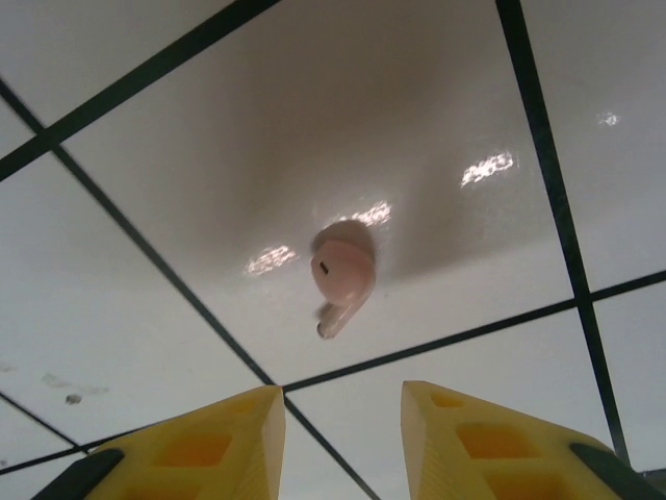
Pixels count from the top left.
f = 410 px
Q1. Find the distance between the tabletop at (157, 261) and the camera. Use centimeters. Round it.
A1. about 11cm

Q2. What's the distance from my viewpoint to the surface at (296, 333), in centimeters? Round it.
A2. about 13cm

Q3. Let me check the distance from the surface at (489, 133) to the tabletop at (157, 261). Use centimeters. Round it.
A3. about 9cm

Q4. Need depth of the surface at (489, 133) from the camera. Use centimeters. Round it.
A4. about 9cm

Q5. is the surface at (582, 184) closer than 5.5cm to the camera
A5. no

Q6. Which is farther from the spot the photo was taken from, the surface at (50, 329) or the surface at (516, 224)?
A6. the surface at (50, 329)

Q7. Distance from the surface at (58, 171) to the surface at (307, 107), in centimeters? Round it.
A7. about 6cm

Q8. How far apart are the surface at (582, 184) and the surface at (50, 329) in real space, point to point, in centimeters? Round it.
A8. about 16cm

